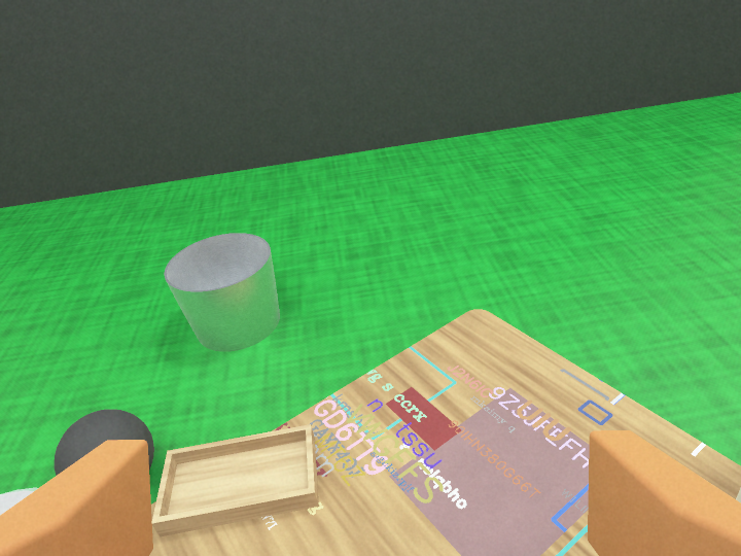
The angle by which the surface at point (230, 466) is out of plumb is 90°.
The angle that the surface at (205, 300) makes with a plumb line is 4°.
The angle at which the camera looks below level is 35°.
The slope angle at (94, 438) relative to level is 22°.
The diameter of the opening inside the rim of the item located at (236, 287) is 63mm.
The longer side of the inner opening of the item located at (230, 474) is 66mm.
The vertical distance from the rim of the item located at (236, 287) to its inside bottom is 49mm.
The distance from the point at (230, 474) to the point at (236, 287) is 104mm.
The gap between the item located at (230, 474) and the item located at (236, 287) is 80mm.
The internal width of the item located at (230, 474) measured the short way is 33mm.
